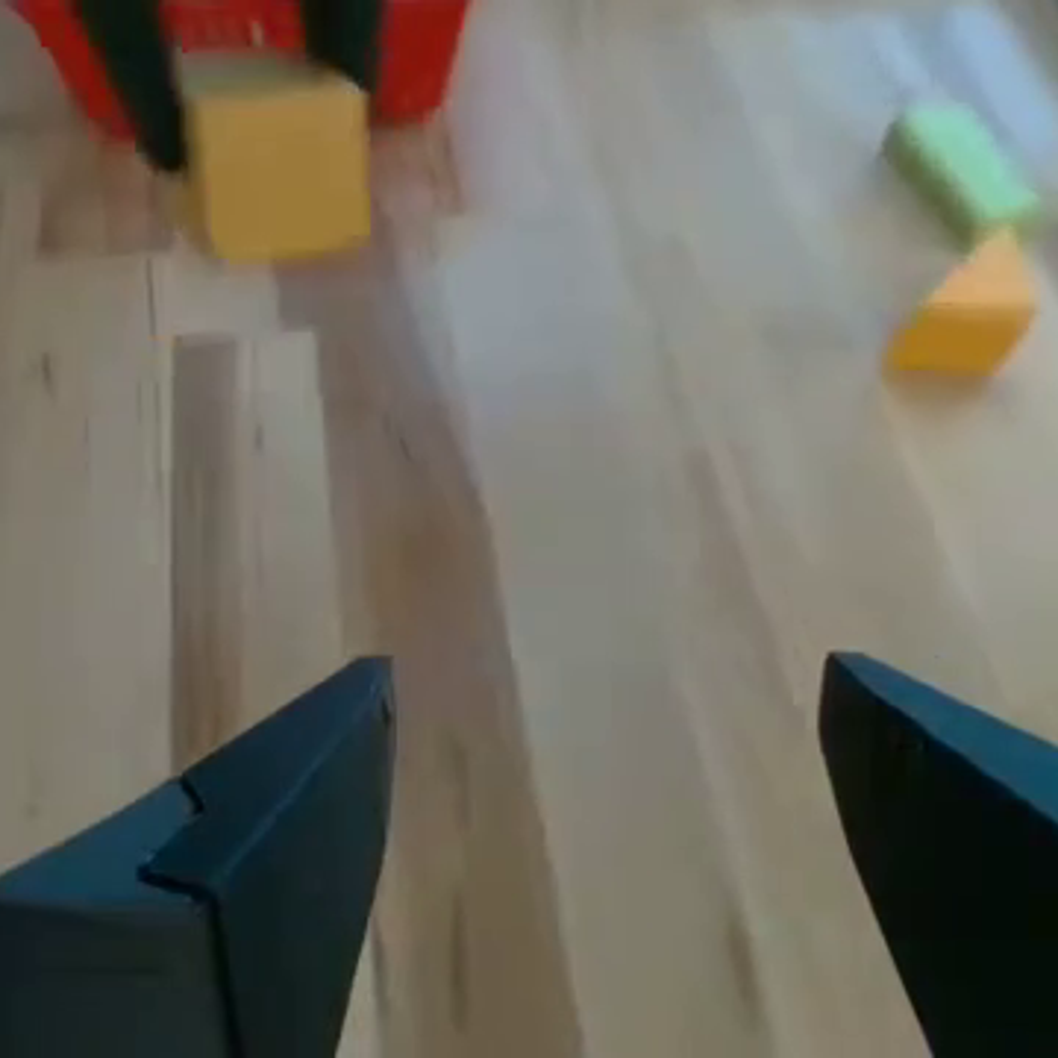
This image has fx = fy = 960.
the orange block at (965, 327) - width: 4.5 cm
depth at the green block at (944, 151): 36.6 cm
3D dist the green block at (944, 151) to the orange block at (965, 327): 10.0 cm
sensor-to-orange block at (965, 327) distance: 30.9 cm
